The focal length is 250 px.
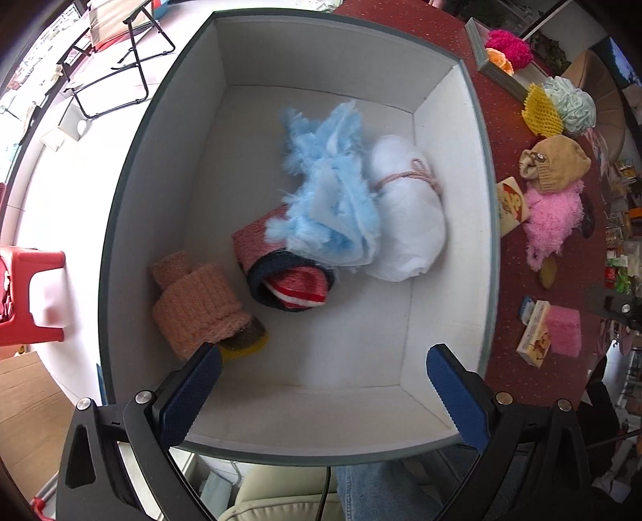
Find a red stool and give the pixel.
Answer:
(21, 275)

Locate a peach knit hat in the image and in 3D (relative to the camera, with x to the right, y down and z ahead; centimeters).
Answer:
(197, 309), at (-7.0, 2.0, 12.3)

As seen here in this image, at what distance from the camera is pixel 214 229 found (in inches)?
6.79

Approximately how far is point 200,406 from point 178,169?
5.84 inches

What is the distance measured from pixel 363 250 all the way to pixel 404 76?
16.1cm

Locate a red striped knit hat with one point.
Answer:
(289,277)

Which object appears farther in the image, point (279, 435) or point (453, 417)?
point (279, 435)

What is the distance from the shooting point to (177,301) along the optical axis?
0.393 feet

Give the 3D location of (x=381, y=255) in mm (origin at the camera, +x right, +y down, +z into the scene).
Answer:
(33, -11, 138)

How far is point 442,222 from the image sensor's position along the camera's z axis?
0.477 feet

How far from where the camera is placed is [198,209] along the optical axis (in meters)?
0.17

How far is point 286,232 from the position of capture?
5.02 inches

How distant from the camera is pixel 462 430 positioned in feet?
0.21

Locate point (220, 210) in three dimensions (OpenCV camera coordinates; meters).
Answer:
(-0.079, -0.048, 0.173)

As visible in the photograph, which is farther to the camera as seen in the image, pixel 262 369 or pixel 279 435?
pixel 262 369

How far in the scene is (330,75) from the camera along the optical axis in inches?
6.50

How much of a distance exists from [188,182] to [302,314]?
135 millimetres

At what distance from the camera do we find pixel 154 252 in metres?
0.13

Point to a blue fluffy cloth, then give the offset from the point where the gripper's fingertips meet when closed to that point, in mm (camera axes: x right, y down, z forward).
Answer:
[337,200], offset (8, -74, -2)

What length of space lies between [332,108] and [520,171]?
23.3 centimetres

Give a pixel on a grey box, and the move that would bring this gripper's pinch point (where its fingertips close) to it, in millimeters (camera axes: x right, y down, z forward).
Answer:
(120, 225), offset (-98, -58, -42)

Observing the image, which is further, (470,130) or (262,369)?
(262,369)

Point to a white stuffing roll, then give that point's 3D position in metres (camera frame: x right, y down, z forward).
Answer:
(405,225), at (0.047, -0.028, 0.133)
